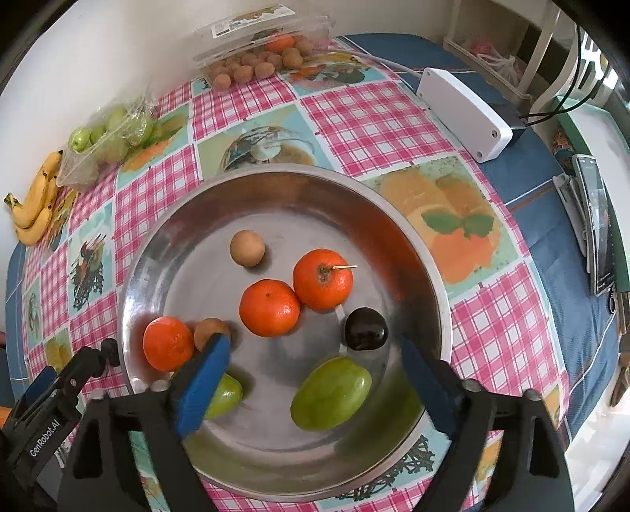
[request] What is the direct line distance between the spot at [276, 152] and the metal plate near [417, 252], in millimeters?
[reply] The distance is about 155mm.
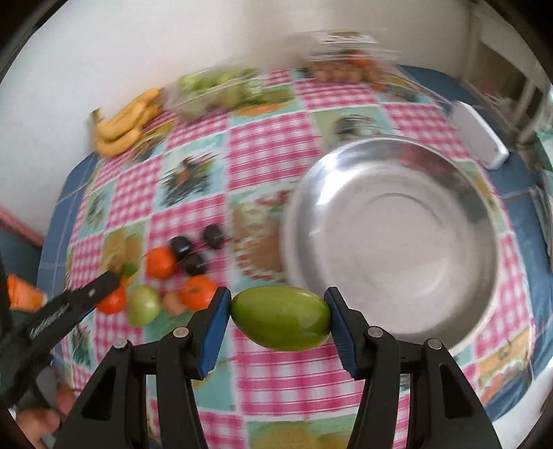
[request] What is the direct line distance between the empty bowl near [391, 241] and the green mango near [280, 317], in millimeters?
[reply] The distance is about 146mm.
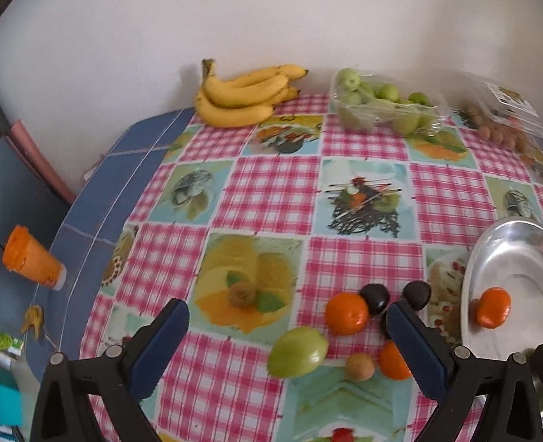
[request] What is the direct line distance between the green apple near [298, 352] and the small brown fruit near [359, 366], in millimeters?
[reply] The distance is about 51mm.
